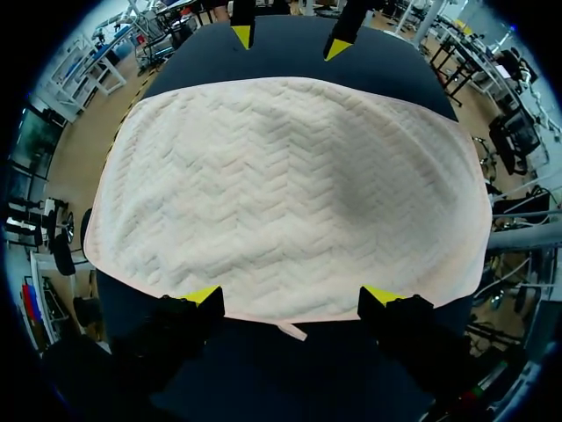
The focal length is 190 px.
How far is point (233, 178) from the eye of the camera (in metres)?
0.20

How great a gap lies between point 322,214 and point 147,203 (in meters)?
0.22

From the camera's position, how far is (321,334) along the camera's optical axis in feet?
0.58

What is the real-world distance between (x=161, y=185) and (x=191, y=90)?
0.17 m

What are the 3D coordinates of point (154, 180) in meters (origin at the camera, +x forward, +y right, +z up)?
(0.194, -0.174, 0.048)

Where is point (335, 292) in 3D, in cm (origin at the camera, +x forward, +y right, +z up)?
(18.0, 5.0, -7.8)

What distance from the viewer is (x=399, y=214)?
0.633 feet

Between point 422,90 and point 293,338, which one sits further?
point 422,90

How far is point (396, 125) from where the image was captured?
20.8 centimetres

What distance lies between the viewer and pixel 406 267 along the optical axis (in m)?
0.18

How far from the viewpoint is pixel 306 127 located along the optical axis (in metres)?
0.21

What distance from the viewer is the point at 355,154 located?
0.20 meters

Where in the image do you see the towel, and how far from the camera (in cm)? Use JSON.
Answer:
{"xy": [290, 193], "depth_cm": 19.5}

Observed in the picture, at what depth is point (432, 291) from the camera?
0.18 metres

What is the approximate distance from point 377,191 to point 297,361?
0.722 feet

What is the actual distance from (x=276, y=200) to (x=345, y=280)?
11.2cm

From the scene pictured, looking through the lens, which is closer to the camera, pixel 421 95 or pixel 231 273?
pixel 231 273
